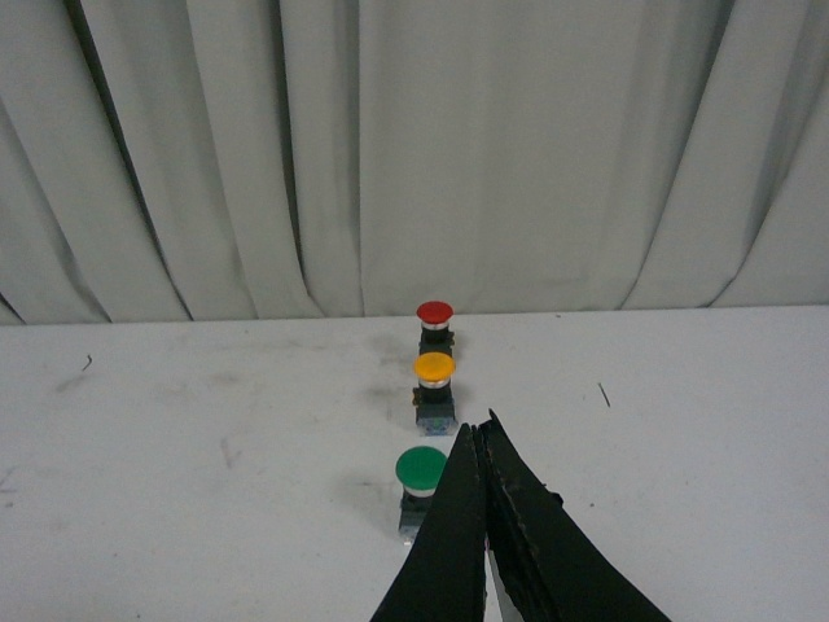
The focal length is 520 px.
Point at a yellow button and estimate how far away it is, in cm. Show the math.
Location: (433, 366)
Opposite edges: (413, 367), (454, 367)
Span in pixels = 454 - 413 = 41 px
Physical span: about 3.5 cm
Distance = focal length * physical span / span in pixels = 520 * 3.5 / 41 = 44.4 cm
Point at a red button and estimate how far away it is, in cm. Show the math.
Location: (433, 311)
Opposite edges: (417, 312), (452, 312)
Span in pixels = 452 - 417 = 35 px
Physical span: about 3.6 cm
Distance = focal length * physical span / span in pixels = 520 * 3.6 / 35 = 53.5 cm
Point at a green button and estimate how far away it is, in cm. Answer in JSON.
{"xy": [419, 469], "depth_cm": 35.6}
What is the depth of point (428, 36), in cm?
46.9
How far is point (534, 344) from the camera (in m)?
0.609
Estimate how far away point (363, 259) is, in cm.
60.4
